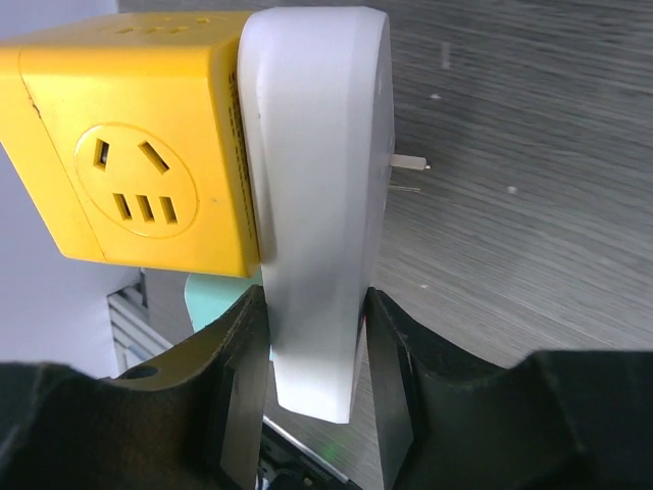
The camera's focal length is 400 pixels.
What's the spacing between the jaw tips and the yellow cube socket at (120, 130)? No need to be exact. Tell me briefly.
It's 9 centimetres.

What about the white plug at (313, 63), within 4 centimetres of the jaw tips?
Nope

